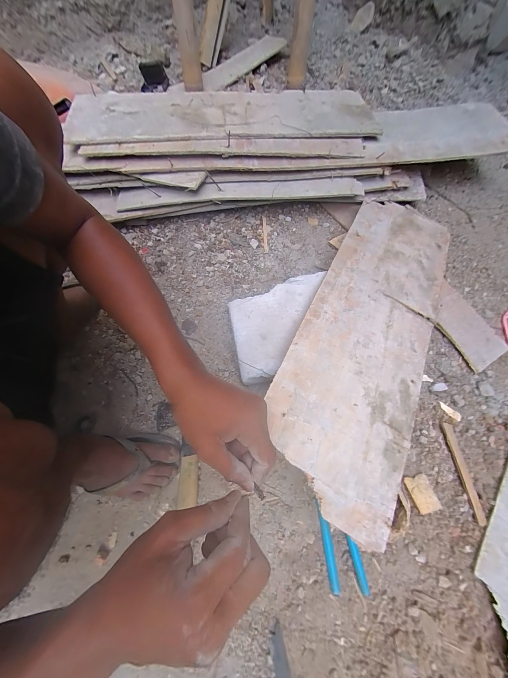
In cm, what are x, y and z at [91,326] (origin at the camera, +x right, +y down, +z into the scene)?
(-40.0, -3.0, 57.6)

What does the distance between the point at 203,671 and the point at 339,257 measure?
767mm

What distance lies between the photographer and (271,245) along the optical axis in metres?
0.645

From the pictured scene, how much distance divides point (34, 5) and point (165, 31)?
2.040 feet

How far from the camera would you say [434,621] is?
0.375m

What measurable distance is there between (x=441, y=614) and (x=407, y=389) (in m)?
0.355

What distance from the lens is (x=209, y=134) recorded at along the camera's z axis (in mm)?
613

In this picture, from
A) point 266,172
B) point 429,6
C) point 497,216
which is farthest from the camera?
point 429,6

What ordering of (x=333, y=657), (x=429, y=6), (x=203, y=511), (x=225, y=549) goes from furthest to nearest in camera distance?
(x=429, y=6) > (x=333, y=657) > (x=203, y=511) > (x=225, y=549)

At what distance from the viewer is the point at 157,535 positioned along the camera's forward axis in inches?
7.06

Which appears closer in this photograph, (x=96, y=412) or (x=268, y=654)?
(x=268, y=654)

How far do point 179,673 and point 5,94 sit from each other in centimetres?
81.6

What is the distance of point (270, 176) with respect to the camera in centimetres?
62.7

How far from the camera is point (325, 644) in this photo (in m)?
0.371

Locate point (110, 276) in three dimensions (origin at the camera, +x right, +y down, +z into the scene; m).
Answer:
(-0.166, -0.072, 0.270)

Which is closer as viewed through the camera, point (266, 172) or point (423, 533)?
point (423, 533)

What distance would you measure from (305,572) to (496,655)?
29.9 centimetres

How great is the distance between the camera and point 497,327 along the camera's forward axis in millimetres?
564

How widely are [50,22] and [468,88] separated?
6.393 feet

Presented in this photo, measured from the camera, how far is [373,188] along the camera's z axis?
2.178ft

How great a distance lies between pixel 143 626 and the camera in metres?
0.148

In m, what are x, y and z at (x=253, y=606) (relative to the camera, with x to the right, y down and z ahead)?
(0.000, 0.441, 0.385)

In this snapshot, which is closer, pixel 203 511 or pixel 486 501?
pixel 203 511
